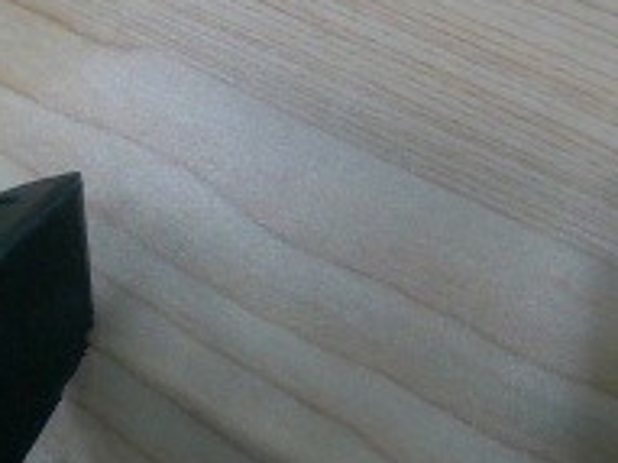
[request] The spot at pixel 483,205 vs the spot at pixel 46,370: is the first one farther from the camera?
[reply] yep
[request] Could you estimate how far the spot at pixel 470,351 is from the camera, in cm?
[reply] 9.9 centimeters
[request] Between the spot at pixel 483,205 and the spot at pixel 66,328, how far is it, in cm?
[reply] 6.3 centimeters
